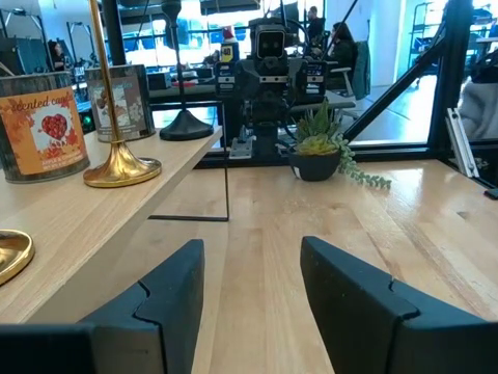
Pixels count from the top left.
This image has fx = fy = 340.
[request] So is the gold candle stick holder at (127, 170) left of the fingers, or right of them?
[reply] Going by the photo, left.
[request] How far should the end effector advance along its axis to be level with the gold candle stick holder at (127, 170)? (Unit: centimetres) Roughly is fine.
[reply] Still 17 cm.
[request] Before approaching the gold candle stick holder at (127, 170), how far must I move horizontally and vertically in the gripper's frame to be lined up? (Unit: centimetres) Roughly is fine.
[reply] Move 9 cm to the left and 2 cm down.
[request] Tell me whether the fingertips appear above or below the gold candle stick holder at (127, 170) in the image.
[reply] In the image, the fingertips are below the gold candle stick holder at (127, 170).
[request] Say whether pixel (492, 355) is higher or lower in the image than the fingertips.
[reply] Pixel (492, 355) is lower in the image.
